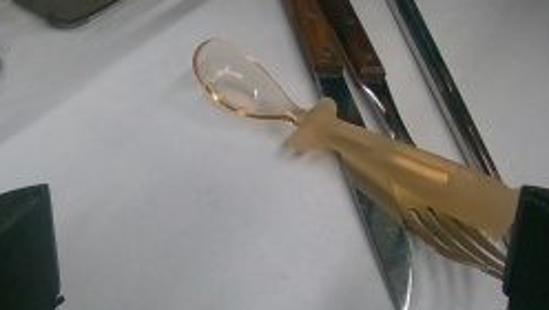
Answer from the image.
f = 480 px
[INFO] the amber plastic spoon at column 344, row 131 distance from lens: 18.4cm.
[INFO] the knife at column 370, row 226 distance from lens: 16.7cm.
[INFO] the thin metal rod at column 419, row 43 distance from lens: 24.7cm.
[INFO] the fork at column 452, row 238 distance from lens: 16.4cm.
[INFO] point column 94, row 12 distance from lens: 21.9cm.
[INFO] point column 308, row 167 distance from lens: 18.4cm.
